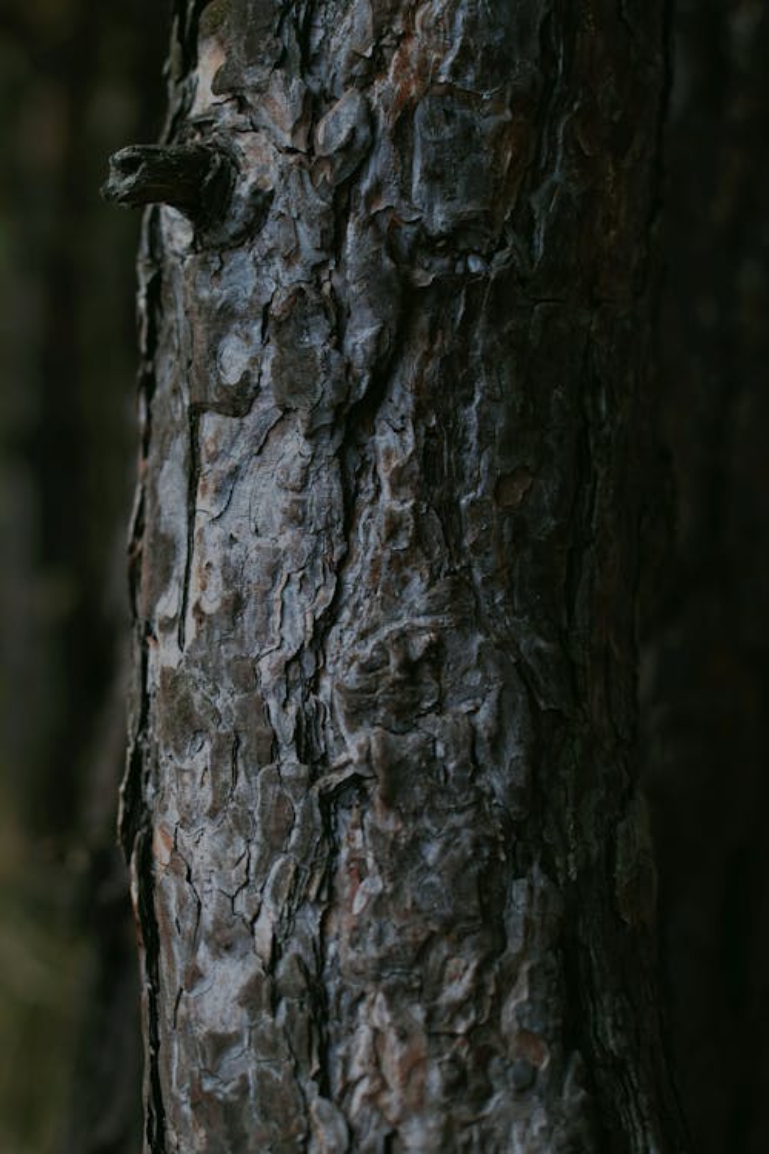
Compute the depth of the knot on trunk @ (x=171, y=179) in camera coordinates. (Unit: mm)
Around 955 millimetres.

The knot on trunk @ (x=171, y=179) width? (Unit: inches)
Something like 1.1 inches.

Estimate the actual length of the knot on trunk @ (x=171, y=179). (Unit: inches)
About 2.4 inches, I think.

